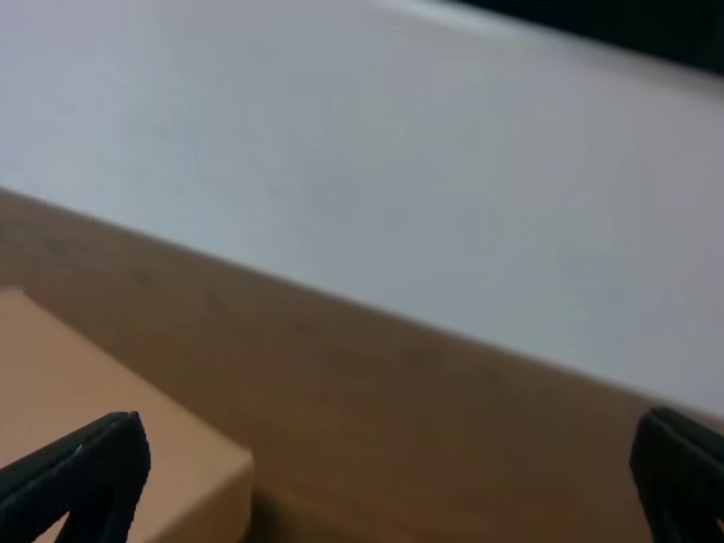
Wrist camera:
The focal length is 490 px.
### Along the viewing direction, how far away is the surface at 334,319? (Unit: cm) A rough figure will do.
59

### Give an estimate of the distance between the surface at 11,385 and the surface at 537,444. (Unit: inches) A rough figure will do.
17

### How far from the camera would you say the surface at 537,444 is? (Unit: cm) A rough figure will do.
46

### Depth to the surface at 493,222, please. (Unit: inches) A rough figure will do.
22

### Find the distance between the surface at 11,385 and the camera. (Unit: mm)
229

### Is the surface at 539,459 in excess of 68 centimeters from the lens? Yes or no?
no

